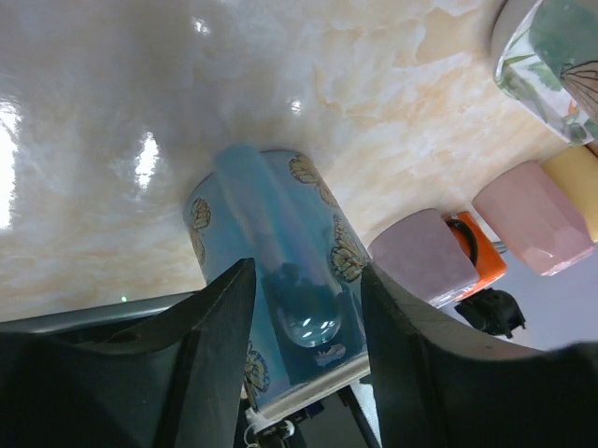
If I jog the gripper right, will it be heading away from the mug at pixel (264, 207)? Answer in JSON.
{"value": true}

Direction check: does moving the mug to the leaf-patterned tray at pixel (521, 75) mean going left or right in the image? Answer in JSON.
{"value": "right"}

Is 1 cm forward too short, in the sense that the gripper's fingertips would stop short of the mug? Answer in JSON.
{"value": true}

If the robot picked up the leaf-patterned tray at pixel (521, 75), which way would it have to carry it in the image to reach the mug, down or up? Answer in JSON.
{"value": "down"}

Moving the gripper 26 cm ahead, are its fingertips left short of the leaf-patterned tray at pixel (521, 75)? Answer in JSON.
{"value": false}

